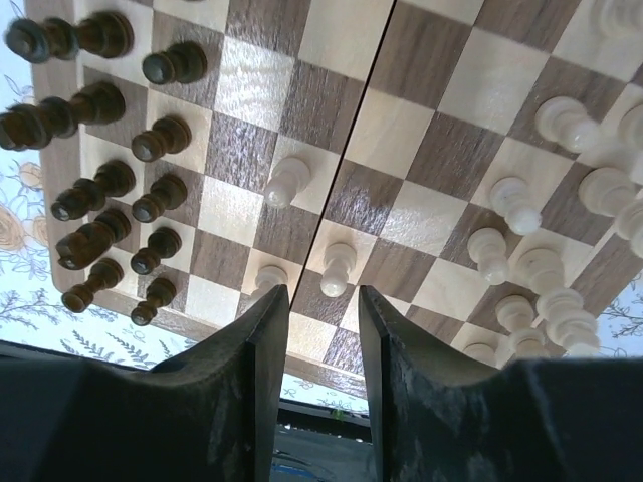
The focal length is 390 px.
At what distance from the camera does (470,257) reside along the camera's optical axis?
0.184 m

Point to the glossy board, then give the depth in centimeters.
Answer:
(402, 151), 16.3 centimeters

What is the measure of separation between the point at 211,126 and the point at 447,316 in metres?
0.148

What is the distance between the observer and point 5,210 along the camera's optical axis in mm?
247

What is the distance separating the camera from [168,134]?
0.164 meters

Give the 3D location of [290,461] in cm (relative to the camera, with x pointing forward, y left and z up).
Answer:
(33.6, 3.0, -18.6)

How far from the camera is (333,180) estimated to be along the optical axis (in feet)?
0.573

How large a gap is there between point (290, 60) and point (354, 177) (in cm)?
5.3

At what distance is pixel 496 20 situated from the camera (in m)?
0.135

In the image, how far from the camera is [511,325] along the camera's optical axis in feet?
0.598

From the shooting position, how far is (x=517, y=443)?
0.036 m

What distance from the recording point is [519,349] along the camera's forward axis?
16.9 centimetres

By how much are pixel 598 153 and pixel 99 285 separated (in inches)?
9.58

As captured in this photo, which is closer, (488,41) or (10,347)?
(488,41)

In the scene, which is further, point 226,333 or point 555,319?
point 555,319

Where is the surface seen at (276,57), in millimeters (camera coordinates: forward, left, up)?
(153, 19, 73)

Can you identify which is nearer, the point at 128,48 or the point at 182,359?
the point at 182,359

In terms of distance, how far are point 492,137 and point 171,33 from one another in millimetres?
134
